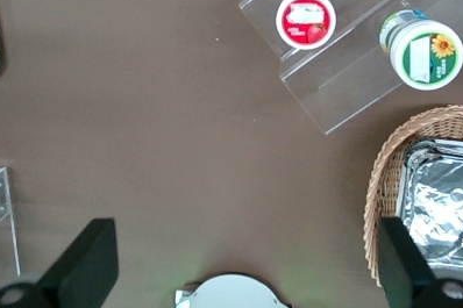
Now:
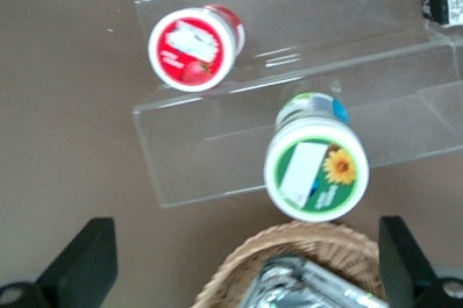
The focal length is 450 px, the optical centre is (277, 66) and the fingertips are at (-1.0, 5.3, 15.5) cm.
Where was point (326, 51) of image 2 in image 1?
out of view
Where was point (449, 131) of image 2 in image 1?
out of view
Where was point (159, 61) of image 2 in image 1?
[289, 36]
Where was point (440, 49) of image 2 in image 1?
out of view
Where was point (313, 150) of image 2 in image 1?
[421, 43]
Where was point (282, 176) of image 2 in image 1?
[408, 67]
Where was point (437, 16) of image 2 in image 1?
out of view
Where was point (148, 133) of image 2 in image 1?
[295, 89]
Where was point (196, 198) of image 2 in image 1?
[345, 118]
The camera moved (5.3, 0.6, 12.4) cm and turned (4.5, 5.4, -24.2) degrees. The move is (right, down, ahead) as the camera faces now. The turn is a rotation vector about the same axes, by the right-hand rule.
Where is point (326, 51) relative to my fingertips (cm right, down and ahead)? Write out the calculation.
Same point in image 1: out of view, so can't triangulate
Depth by eye ≈ 37.7 cm
Right of the camera = (x − centre x) × depth / focal length = (326 − 277) × 37.7 / 450 = 4.1 cm
Down from the camera = (y − centre y) × depth / focal length = (51 − 66) × 37.7 / 450 = -1.3 cm
Offset = (right, down, depth) − fingertips = (4.1, -1.3, 37.7) − (-1.0, 5.3, 15.5) = (5.1, -6.6, 22.2) cm
Between the fingers? no
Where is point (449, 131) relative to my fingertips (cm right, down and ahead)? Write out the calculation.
Same point in image 1: out of view, so can't triangulate
Depth by eye ≈ 31.5 cm
Right of the camera = (x − centre x) × depth / focal length = (449 − 277) × 31.5 / 450 = 12.0 cm
Down from the camera = (y − centre y) × depth / focal length = (131 − 66) × 31.5 / 450 = 4.5 cm
Offset = (right, down, depth) − fingertips = (12.0, 4.5, 31.5) − (-1.0, 5.3, 15.5) = (13.0, -0.8, 16.0) cm
Between the fingers? no
